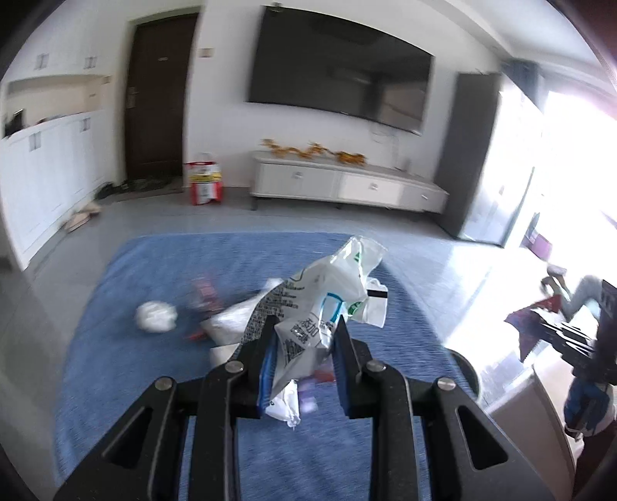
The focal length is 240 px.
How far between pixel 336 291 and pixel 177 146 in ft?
8.775

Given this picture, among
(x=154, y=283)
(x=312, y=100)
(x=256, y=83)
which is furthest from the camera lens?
(x=312, y=100)

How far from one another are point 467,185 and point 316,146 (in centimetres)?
142.4

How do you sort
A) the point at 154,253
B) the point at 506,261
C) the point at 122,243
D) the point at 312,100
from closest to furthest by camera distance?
the point at 154,253 → the point at 122,243 → the point at 312,100 → the point at 506,261

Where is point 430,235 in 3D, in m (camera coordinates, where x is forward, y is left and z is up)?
(1.918, -1.127, 0.221)

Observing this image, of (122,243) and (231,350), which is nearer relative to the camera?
(231,350)

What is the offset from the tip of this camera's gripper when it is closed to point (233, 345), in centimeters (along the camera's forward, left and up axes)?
(14.0, 8.9, -7.0)

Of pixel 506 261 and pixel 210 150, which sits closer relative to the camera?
pixel 210 150

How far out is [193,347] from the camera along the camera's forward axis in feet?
0.922

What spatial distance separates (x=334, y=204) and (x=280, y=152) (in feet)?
2.207

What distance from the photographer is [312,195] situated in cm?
178.0

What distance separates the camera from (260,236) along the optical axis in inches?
20.87

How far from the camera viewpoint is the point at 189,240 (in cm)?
47.6

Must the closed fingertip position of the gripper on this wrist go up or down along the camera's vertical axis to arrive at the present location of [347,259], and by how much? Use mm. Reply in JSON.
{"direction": "up", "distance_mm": 35}

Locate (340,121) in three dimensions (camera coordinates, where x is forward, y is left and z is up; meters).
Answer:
(1.714, -0.290, 1.142)

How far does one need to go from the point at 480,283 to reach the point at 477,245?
0.816 m

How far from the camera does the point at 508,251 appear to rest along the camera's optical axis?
2102 mm

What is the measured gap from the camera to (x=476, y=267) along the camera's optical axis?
62.45 inches

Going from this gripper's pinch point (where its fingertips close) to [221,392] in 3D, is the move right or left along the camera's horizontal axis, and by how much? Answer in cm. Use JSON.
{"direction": "left", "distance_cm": 2.5}

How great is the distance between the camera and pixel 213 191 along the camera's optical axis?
5.489ft

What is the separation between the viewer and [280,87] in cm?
142.9

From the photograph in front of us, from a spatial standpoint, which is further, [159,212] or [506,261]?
[506,261]

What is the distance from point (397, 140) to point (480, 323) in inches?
67.15

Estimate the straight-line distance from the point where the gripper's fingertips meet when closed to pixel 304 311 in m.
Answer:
0.029

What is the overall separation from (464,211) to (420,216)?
1.717 feet

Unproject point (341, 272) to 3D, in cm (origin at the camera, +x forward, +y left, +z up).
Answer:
(11.6, -1.8, -0.6)

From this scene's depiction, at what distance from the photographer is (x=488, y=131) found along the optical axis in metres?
1.364
